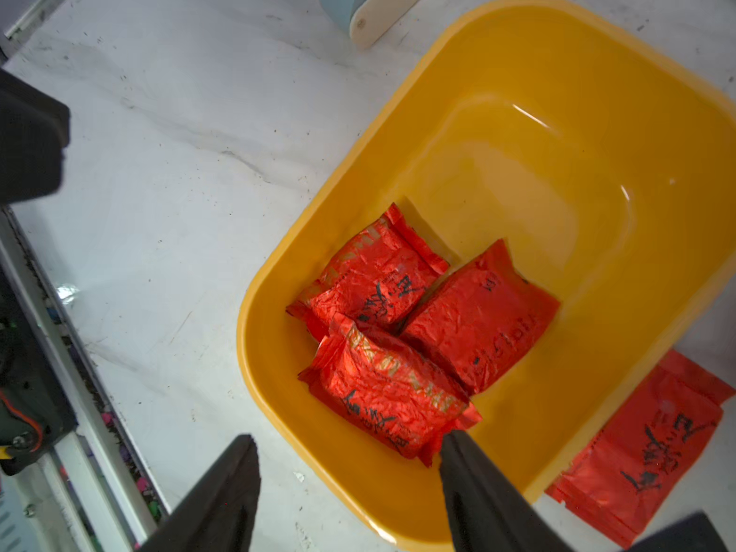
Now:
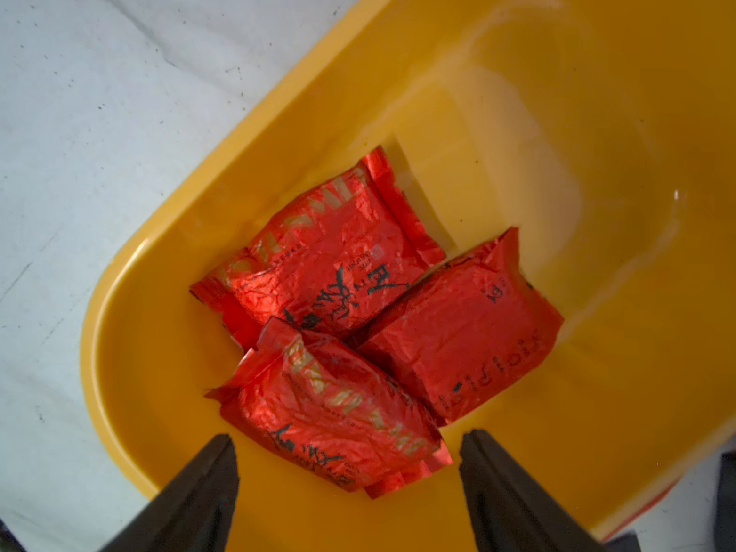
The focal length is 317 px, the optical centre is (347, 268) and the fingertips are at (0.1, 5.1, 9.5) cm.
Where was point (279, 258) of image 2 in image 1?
[338, 280]
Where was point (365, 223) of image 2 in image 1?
[390, 252]
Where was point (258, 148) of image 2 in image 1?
[319, 214]
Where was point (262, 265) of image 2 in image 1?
[328, 286]
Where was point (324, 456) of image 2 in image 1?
[381, 418]
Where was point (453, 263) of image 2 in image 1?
[457, 270]
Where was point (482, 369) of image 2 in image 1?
[493, 344]
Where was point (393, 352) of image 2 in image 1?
[423, 337]
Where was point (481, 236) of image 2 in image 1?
[479, 250]
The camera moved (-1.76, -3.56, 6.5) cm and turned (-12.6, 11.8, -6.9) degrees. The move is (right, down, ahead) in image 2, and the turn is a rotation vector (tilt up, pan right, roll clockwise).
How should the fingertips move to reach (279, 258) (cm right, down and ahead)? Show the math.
In image 1: (338, 280)
Lens distortion: small
Without the rotation = (338, 280) rotated by (12.6, -11.8, 6.9) degrees = (273, 204)
Shift in y = 204 - 258 = -54 px
Pixels from centre = 204 - 268 = -64 px
Depth = (focal length * move down - pixels from centre * move ahead) / shift = (317 * (-3.56) - (-64) * 6.5) / (-54) = (-1128.52 - (-416)) / (-54) = -712.52 / (-54) = 13.2 cm
Right of the camera = (x - centre x) * depth / focal length = (279 - 347) * 13.2 / 317 = -2.8 cm
Down from the camera = (y - centre y) * depth / focal length = (258 - 268) * 13.2 / 317 = -0.4 cm
From the fingertips = (right, down, depth) - fingertips = (-2.8, -0.4, 13.2) - (0.1, 5.1, 9.5) = (-2.9, -5.5, 3.7) cm
If I closed now, would that point be between the fingertips? no
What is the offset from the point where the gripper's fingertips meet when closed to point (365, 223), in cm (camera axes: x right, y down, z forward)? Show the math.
In image 1: (390, 252)
Lens distortion: small
Without the rotation = (390, 252) rotated by (12.6, -11.8, 6.9) degrees = (331, 182)
Shift in y = 182 - 223 = -41 px
Pixels from centre = 182 - 268 = -86 px
Depth = (focal length * move down - pixels from centre * move ahead) / shift = (317 * (-3.56) - (-86) * 6.5) / (-41) = (-1128.52 - (-559)) / (-41) = -569.52 / (-41) = 13.9 cm
Right of the camera ≈ 0.8 cm
Down from the camera ≈ -1.8 cm
From the fingertips = (right, down, depth) - fingertips = (0.8, -1.8, 13.9) - (0.1, 5.1, 9.5) = (0.7, -6.9, 4.4) cm
If I closed now, would that point be between the fingertips? no
